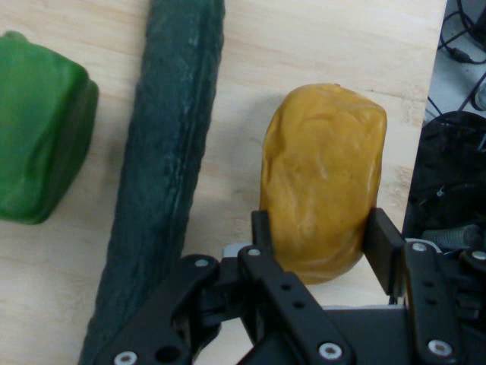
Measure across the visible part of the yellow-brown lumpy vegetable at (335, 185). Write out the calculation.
True span ≈ 4.9 cm
Opposite edges: (261, 177), (377, 190)
Apparent span = √((377 - 261)² + (190 - 177)²) = 117 px
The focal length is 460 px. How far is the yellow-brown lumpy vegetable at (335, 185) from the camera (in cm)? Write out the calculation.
Depth = focal length × true span / apparent span = 460 × 4.9 / 117 = 19.3 cm
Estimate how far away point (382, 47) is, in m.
0.27
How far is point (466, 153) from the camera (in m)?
0.63
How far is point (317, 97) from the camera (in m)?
0.20
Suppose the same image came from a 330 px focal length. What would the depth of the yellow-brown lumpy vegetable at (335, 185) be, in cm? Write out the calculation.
Depth = focal length × true span / apparent span = 330 × 4.9 / 117 = 13.8 cm
